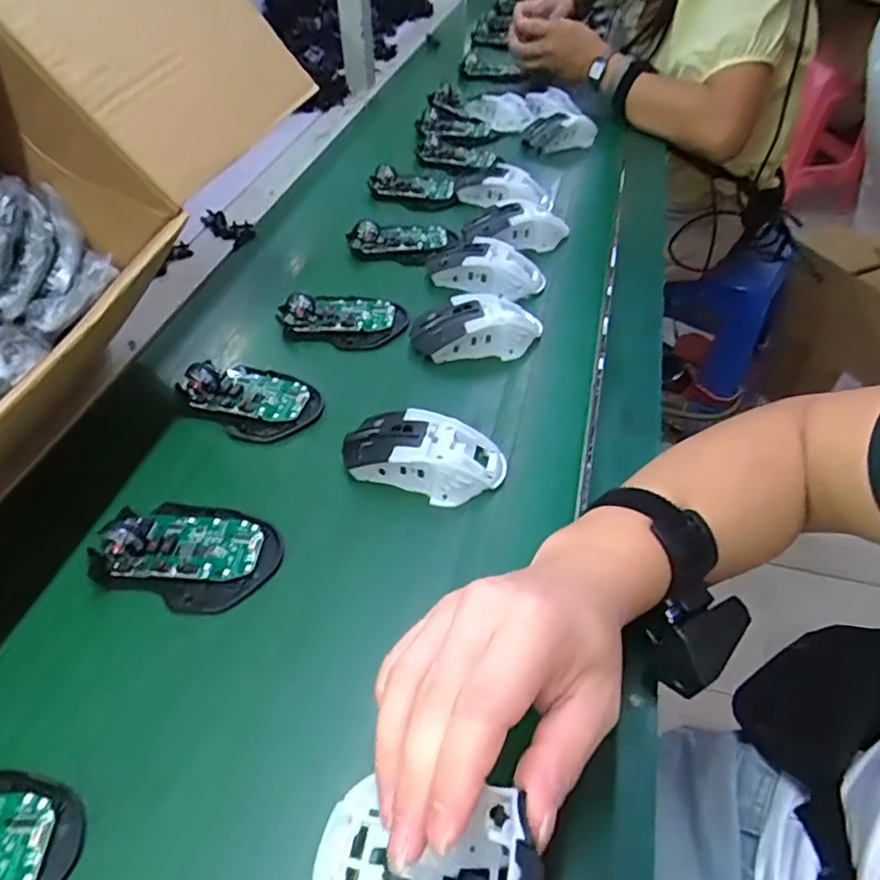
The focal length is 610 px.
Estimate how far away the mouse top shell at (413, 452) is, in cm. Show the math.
Endpoints: (348, 433), (502, 483)
Actual span ≈ 11.7 cm
Span in pixels = √((502 − 348)² + (483 − 433)²) = 162 px
Distance = focal length × actual span / span in pixels = 610 × 11.7 / 162 = 44.1 cm
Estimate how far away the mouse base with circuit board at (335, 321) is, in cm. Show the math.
Endpoints: (276, 317), (407, 327)
Actual span ≈ 12.1 cm
Span in pixels = √((407 − 276)² + (327 − 317)²) = 131 px
Distance = focal length × actual span / span in pixels = 610 × 12.1 / 131 = 56.3 cm
